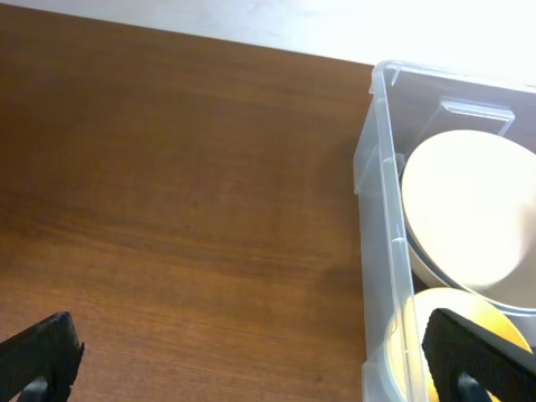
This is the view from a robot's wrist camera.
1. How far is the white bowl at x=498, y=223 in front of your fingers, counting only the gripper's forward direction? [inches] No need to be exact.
12 in
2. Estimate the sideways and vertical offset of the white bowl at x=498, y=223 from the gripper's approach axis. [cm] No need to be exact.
28 cm to the right, 14 cm down
